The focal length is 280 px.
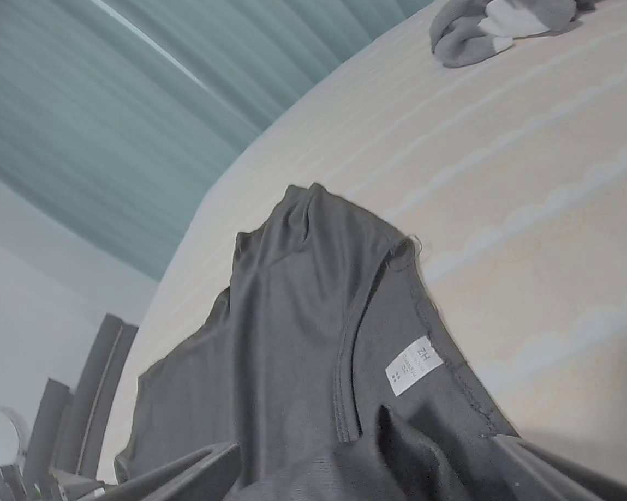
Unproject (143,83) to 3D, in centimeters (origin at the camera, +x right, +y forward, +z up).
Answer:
(-96.1, 140.2, 95.4)

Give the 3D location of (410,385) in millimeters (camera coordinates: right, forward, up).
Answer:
(48, 125, -67)

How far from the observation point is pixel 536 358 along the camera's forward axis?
3.61 inches

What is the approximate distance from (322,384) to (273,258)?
0.580 ft

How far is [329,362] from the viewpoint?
0.17m

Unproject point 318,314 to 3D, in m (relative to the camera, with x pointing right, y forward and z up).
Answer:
(0.003, 0.210, -0.048)

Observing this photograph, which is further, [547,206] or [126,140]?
[126,140]

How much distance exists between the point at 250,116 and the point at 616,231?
166.8 centimetres

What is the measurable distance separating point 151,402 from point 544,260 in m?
0.52

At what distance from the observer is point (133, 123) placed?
1563 mm

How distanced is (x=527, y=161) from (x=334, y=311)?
172 mm

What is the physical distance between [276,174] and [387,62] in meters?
0.35

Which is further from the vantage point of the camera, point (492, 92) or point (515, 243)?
point (492, 92)

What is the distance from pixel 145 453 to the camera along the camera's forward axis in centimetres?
31.6

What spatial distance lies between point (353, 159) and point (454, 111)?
13.2 cm

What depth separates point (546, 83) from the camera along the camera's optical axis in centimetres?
18.6

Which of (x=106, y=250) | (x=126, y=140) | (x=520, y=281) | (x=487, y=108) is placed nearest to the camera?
(x=520, y=281)

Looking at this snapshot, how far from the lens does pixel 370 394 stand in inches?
5.48

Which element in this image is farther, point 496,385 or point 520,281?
point 520,281

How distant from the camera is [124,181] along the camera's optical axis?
1839 millimetres

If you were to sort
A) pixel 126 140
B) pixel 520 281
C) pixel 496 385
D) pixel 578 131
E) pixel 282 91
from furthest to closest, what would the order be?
pixel 126 140 → pixel 282 91 → pixel 578 131 → pixel 520 281 → pixel 496 385

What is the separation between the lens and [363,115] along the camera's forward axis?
431mm

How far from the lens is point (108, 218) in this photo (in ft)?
6.77
